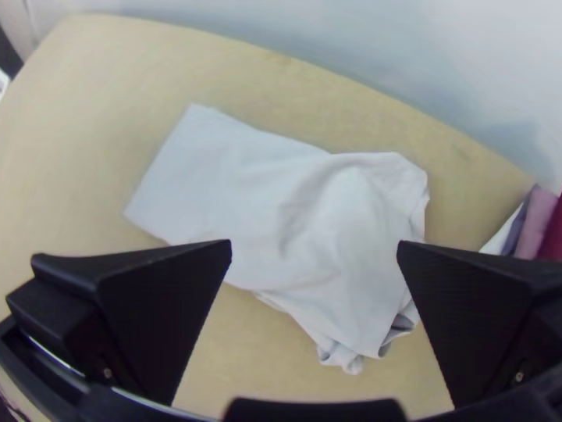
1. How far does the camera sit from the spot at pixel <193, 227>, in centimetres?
~22.0 cm
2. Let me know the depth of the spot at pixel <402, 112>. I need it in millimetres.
~329 mm
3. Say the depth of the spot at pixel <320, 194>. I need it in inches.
~8.8 in
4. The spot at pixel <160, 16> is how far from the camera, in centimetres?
~36.2 cm
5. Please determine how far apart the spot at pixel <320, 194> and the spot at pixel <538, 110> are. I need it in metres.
~0.407 m
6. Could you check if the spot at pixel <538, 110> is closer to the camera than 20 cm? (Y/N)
N
